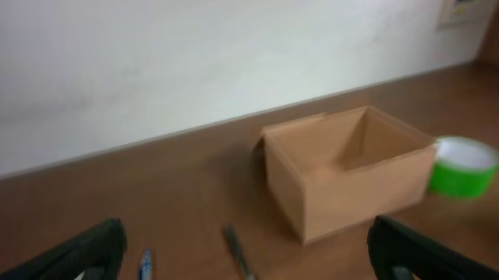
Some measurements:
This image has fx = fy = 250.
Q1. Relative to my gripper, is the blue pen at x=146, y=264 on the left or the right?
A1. left

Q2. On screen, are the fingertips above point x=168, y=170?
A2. no

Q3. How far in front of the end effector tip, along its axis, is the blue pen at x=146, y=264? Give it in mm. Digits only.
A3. 154

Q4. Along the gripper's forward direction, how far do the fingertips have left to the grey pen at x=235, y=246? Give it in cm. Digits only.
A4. 17.4

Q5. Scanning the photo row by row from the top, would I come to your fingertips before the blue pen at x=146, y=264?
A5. yes

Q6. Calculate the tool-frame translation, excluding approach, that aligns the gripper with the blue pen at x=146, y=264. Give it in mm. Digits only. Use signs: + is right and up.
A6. (-136, -219)

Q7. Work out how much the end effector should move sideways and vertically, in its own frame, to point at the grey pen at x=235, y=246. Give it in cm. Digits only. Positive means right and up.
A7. (-2.0, -20.8)

